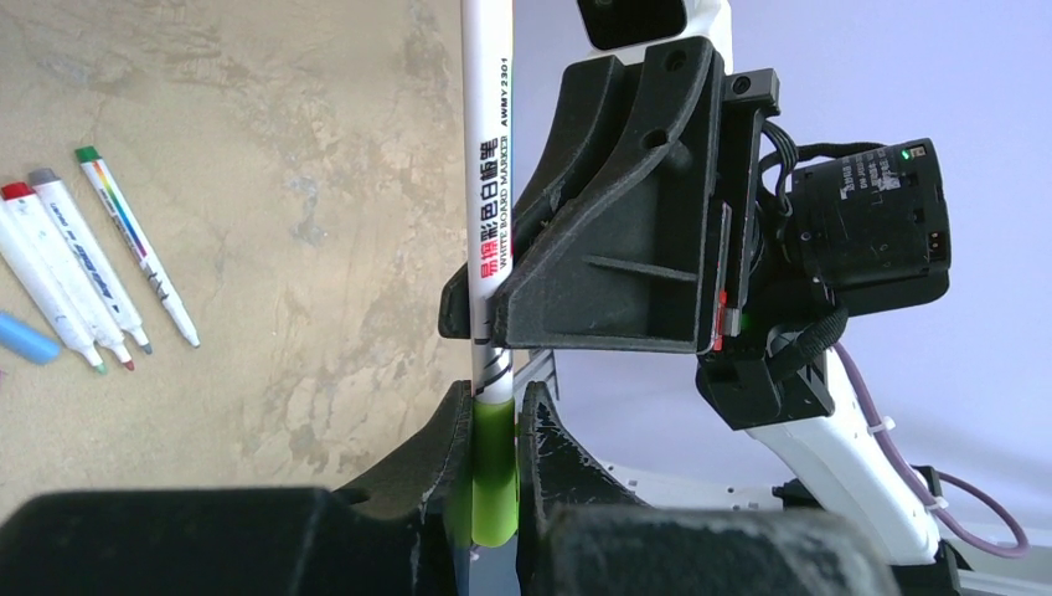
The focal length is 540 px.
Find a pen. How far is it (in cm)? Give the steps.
Location: (93, 167)
Endpoints: (83, 147), (198, 346)
Apparent size = sqrt((198 - 83)^2 + (346 - 147)^2) = 230 px
Physical size ≈ 12.9 cm
Distance = focal length * physical size / apparent size = 540 * 12.9 / 230 = 30.3 cm
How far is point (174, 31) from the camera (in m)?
0.339
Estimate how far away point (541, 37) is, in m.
0.694
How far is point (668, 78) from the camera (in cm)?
16.8
